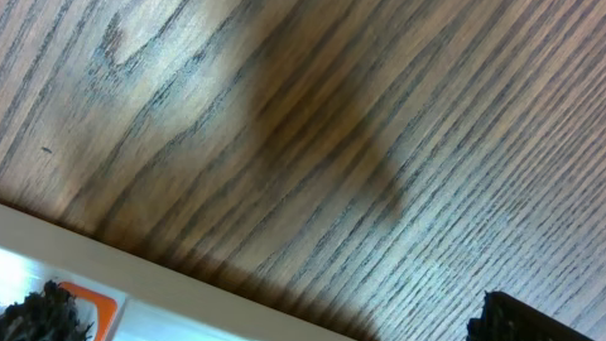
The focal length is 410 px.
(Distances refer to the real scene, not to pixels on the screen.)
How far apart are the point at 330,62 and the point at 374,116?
0.02 m

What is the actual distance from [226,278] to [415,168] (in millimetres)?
66

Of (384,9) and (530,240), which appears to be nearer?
(384,9)

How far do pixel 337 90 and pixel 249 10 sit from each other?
31 millimetres

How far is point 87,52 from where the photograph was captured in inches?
4.02

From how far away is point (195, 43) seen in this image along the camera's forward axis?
0.10m

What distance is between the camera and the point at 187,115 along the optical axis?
0.11 meters

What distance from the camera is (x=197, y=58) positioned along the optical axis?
10.5cm

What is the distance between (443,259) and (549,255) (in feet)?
0.12

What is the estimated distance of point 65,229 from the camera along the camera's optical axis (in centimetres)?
11.6

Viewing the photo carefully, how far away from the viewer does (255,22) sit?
0.10 meters

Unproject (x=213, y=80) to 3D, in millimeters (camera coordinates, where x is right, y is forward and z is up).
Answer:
(-24, 108, 24)

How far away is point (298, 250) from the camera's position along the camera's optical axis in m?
0.12

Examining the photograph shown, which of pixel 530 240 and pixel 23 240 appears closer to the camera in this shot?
pixel 23 240

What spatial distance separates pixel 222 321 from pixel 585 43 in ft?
0.41

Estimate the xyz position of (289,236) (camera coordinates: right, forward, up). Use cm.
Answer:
(-0.4, 12.4, -2.0)

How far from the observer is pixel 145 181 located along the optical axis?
0.374 feet

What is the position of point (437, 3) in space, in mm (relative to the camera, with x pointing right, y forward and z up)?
(35, 107, 44)

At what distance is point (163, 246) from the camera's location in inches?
4.75

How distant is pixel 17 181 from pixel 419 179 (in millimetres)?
115
